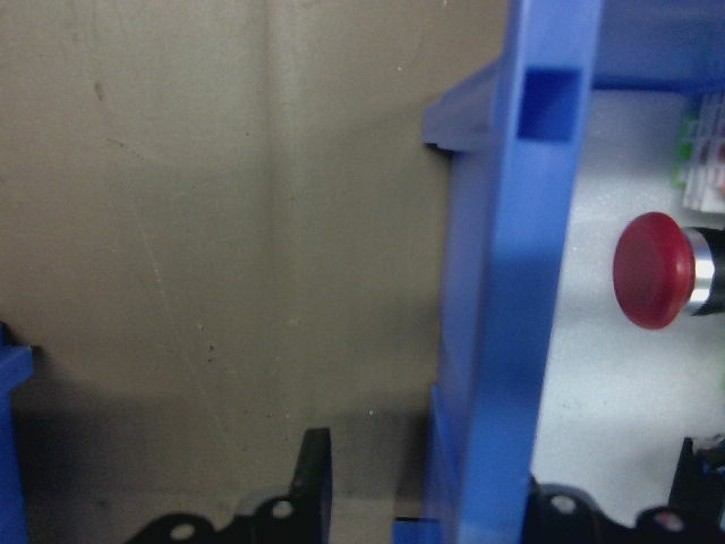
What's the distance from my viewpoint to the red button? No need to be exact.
~17 centimetres
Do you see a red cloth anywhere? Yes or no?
no
